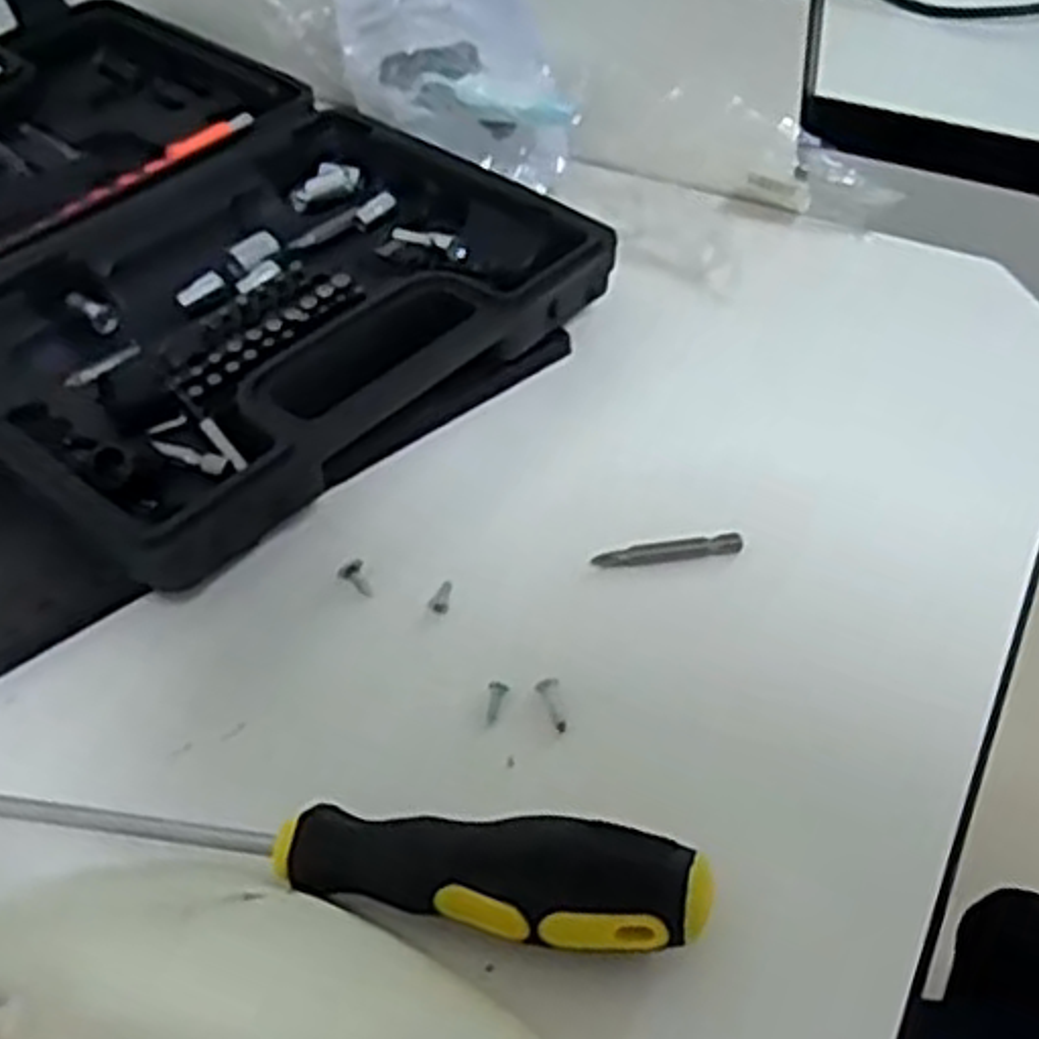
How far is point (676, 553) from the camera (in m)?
0.36
